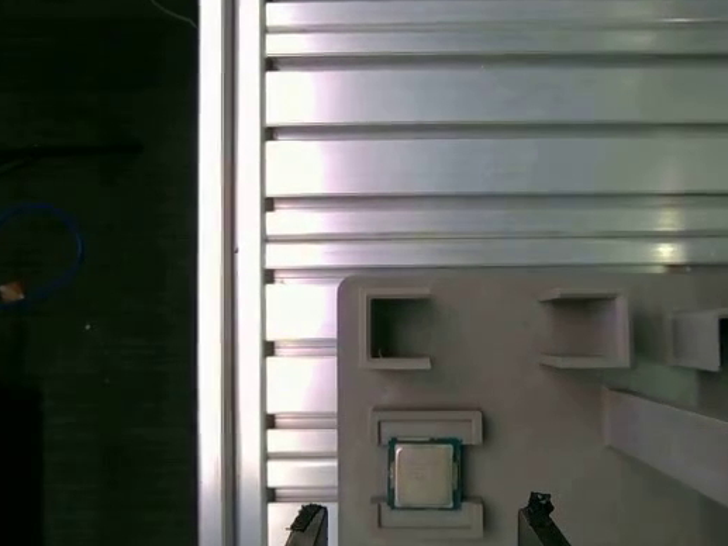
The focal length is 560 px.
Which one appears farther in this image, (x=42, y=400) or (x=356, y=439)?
(x=42, y=400)

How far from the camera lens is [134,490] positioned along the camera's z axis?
3.816ft

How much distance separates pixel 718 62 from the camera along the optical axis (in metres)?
0.310

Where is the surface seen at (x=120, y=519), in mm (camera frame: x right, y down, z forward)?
(-513, 520, 1160)

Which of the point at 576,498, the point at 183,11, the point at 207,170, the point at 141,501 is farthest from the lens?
the point at 183,11

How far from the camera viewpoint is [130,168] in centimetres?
122.9

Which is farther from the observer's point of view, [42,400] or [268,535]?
[42,400]

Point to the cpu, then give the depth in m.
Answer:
(423, 474), 0.278 m

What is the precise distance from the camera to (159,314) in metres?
1.195

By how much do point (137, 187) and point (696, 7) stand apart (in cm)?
113.2

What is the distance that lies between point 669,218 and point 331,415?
217 millimetres

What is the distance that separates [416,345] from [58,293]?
1139 mm

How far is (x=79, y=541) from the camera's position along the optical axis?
1.161 meters

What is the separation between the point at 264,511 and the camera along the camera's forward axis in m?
0.302

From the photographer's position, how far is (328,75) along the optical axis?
12.66 inches

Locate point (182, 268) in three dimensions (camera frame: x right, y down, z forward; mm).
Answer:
(-384, -9, 1201)

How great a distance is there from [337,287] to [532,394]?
0.121m

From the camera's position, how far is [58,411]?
3.894 feet
